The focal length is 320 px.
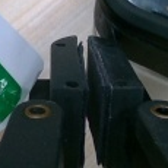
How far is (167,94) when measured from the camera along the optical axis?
0.169 meters

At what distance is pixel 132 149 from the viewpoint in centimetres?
8.2

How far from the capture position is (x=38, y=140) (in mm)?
66

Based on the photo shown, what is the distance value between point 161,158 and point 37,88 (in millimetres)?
49

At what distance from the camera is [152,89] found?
0.553ft

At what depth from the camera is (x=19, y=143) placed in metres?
0.064

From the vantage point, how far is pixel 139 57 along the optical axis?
0.455 feet

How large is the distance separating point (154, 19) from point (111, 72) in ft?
0.148

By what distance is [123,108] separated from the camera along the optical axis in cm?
8.2

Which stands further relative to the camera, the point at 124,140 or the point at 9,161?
the point at 124,140

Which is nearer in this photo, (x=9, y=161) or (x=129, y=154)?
(x=9, y=161)

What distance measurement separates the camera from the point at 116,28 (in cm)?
12.0

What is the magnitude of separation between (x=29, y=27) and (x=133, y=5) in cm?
7.7

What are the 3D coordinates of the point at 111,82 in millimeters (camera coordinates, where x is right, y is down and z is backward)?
(7, 0, -82)

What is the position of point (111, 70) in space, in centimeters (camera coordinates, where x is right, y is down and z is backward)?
(0.7, -0.4, -8.8)

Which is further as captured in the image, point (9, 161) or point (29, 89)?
point (29, 89)

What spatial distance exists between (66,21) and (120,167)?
0.382ft

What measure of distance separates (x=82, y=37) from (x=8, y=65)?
0.280 ft

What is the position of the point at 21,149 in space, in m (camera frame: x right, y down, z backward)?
(-0.013, 0.013, -0.063)

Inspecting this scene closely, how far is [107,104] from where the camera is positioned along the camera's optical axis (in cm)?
8.2
